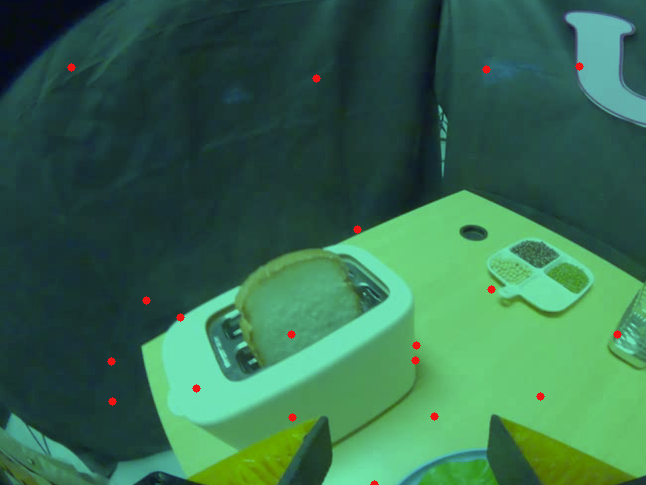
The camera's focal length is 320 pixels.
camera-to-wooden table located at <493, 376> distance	12.6 inches
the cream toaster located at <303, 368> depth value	8.3 inches
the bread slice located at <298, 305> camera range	9.7 inches
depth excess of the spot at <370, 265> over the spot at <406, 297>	1.5 inches
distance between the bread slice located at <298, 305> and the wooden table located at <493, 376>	10.5 inches
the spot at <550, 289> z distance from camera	15.8 inches
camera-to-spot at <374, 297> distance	10.3 inches
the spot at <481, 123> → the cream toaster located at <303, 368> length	28.7 inches
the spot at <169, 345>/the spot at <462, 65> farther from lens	the spot at <462, 65>
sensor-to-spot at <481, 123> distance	26.2 inches
